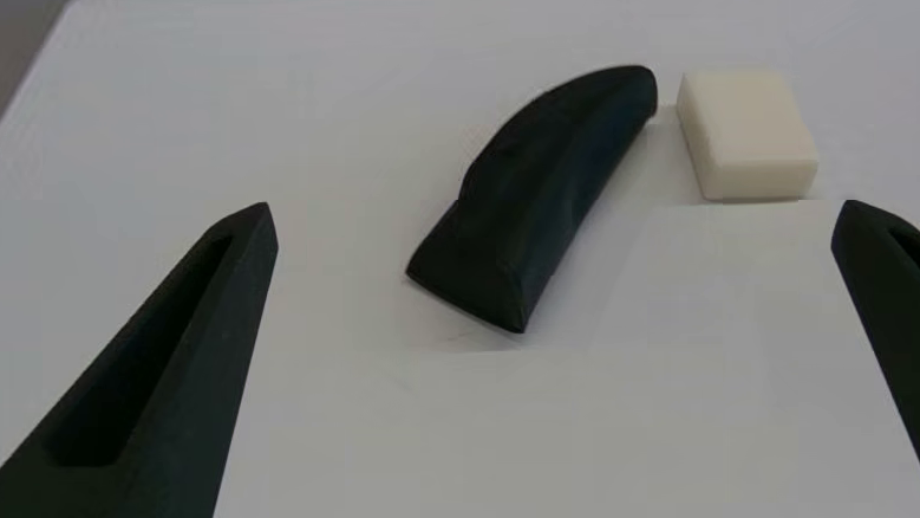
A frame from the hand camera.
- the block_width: 65 mm
